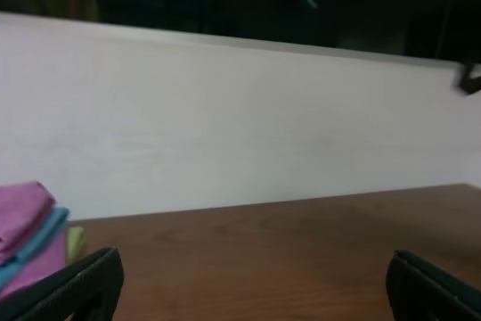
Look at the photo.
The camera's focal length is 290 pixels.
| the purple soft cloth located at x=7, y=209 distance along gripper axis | 9.2in |
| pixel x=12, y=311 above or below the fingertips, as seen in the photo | below |
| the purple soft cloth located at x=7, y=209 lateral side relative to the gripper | left |
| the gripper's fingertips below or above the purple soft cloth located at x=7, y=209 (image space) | below |
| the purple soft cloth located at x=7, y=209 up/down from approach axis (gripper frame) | down: 5.8in |
